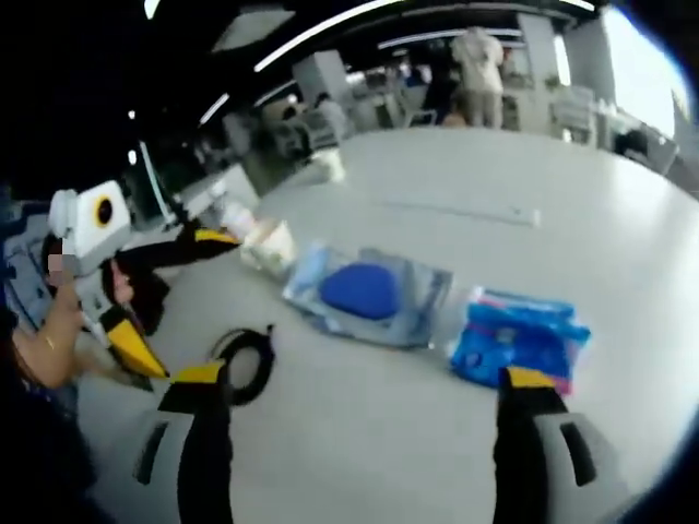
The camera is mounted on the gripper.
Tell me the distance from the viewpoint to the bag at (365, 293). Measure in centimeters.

Around 27.8 cm.

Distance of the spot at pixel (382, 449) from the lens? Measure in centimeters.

Approximately 15.7 cm.

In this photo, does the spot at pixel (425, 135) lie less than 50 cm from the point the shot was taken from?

No.

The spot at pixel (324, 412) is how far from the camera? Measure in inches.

7.8 in or so.

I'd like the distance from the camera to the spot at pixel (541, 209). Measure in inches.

Around 11.8 in.

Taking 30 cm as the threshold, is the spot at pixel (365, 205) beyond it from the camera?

Yes.

